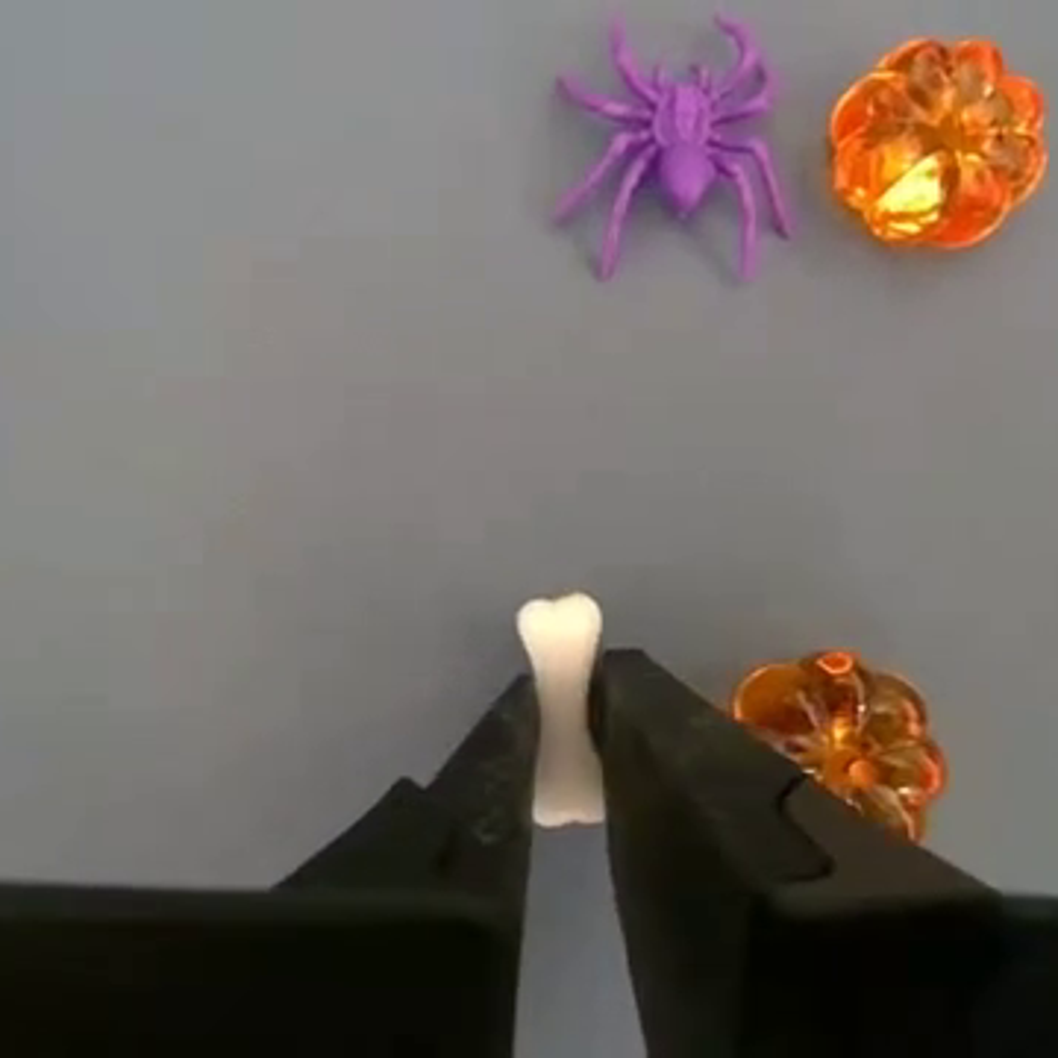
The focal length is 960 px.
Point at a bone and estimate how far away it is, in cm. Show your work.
Pixel: (559, 706)
Opposite edges: (557, 598), (575, 824)
Span in the image = √((575 - 557)² + (824 - 598)²) = 227 px
Real span ≈ 2.3 cm
Depth = focal length × real span / span in the image = 960 × 2.3 / 227 = 9.7 cm
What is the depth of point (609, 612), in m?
0.100
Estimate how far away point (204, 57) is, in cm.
10.2
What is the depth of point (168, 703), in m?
0.099
